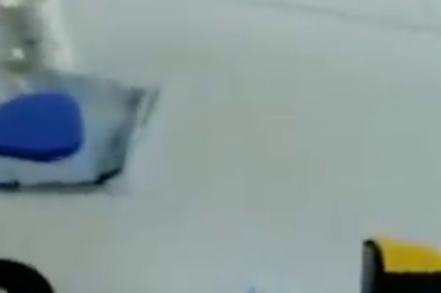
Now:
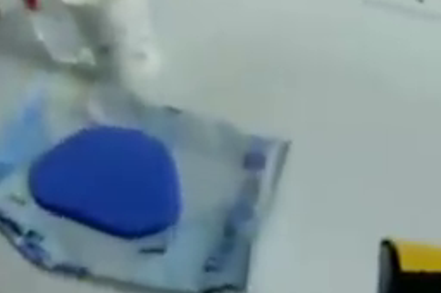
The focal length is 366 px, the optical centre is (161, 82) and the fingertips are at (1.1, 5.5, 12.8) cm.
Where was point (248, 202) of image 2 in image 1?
[129, 125]
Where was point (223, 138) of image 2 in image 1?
[112, 90]
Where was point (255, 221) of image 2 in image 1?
[131, 131]
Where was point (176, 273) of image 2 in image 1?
[78, 173]
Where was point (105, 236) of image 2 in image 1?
[30, 162]
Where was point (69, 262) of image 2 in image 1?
[4, 181]
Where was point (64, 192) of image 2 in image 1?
[0, 138]
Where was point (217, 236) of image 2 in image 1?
[107, 147]
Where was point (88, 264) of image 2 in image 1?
[18, 180]
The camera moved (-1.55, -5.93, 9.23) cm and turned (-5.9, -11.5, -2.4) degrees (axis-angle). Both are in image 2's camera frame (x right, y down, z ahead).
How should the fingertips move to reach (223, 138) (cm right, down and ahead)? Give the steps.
Match in image 1: (112, 90)
Lens distortion: small
Corrected for the turn = (112, 90) rotated by (5.9, 11.5, 2.4) degrees = (186, 52)
Disparity in y = 52 − 138 = -86 px
Pixels from centre = 52 − 82 = -30 px
Depth = (focal length × move down − pixels from centre × move ahead) / disparity = (366 × (-5.93) − (-30) × 9.23) / (-86) = (-2170.38 − (-276.9)) / (-86) = -1893.48 / (-86) = 22.0 cm
Right of the camera = (x − centre x) × depth / focal length = (223 − 161) × 22.0 / 366 = 3.7 cm
Down from the camera = (y − centre y) × depth / focal length = (138 − 82) × 22.0 / 366 = 3.4 cm
Offset = (right, down, depth) − fingertips = (3.7, 3.4, 22.0) − (1.1, 5.5, 12.8) = (2.6, -2.1, 9.2) cm
If I closed now, would that point be between the fingertips? no
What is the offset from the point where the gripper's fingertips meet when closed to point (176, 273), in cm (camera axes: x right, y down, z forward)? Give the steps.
Match in image 1: (78, 173)
Lens distortion: too large to triangulate
Estimated depth ≈ 16.3 cm
Right of the camera ≈ 0.7 cm
Down from the camera ≈ 9.4 cm
Offset = (right, down, depth) − fingertips = (0.7, 9.4, 16.3) − (1.1, 5.5, 12.8) = (-0.4, 3.9, 3.5) cm
If I closed now, would that point be between the fingertips? no
